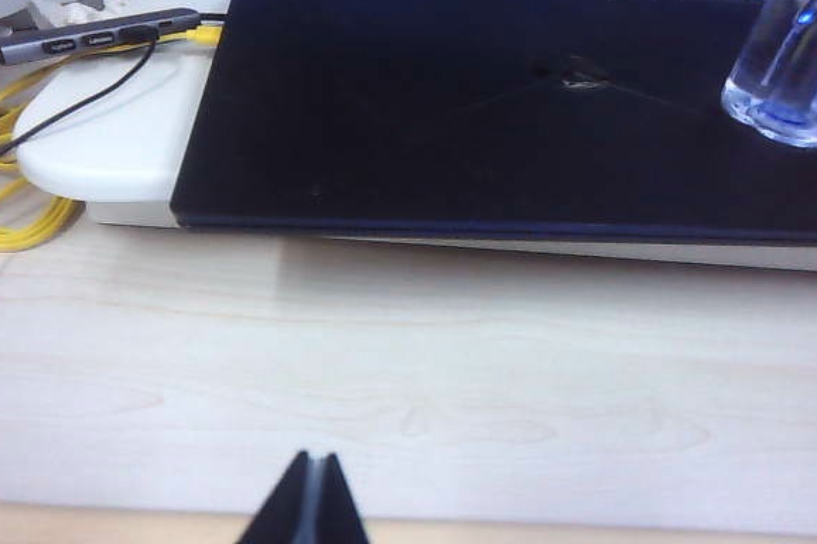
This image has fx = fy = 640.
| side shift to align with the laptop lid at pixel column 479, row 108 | 5.3 cm to the right |
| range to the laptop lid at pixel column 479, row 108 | 29.4 cm |
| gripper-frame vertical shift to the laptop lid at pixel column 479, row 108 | 2.4 cm down |
